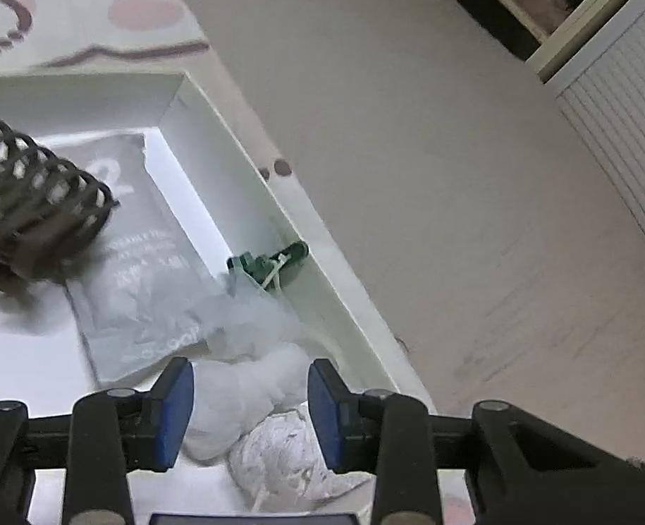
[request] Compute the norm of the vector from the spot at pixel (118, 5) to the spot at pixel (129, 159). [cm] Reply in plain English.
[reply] The Euclidean distance from the spot at pixel (118, 5) to the spot at pixel (129, 159) measures 19.9cm.
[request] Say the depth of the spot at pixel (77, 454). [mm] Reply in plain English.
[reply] Measured from the camera, the spot at pixel (77, 454) is 75mm away.
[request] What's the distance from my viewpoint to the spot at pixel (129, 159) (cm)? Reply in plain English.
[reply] Looking through the camera, the spot at pixel (129, 159) is about 28.0cm away.
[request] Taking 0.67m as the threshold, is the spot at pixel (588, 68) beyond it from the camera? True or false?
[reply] True.
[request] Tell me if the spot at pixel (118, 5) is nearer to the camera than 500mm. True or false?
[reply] True.
